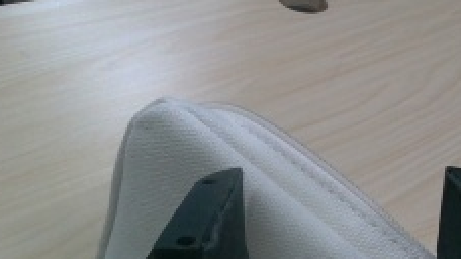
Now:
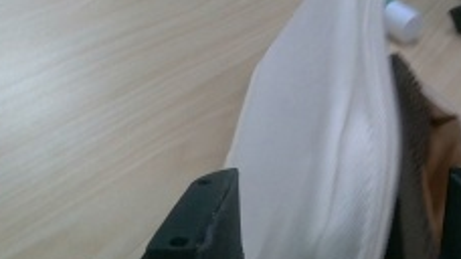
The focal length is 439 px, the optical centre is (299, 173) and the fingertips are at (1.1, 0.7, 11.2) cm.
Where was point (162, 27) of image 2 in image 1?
[323, 127]
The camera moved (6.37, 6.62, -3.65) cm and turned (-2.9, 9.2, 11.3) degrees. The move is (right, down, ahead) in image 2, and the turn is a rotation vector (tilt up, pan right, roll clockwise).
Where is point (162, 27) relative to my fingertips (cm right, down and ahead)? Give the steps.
In image 1: (323, 127)
Lens distortion: small
With the camera's turn undone = (323, 127) rotated by (2.9, -9.2, -11.3) degrees = (241, 107)
Parallax in y = 107 - 27 = 80 px
Pixels from centre = 107 - 173 = -66 px
Depth = (focal length * move down - pixels from centre * move ahead) / parallax = (439 * 6.62 - (-66) * (-3.65)) / 80 = (2906.18 - 240.9) / 80 = 2665.28 / 80 = 33.3 cm
Right of the camera = (x - centre x) * depth / focal length = (162 - 299) * 33.3 / 439 = -10.4 cm
Down from the camera = (y - centre y) * depth / focal length = (27 - 173) * 33.3 / 439 = -11.1 cm
From the fingertips = (right, down, depth) - fingertips = (-10.4, -11.1, 33.3) - (1.1, 0.7, 11.2) = (-11.5, -11.8, 22.1) cm
Is that point where the fingertips would close? no
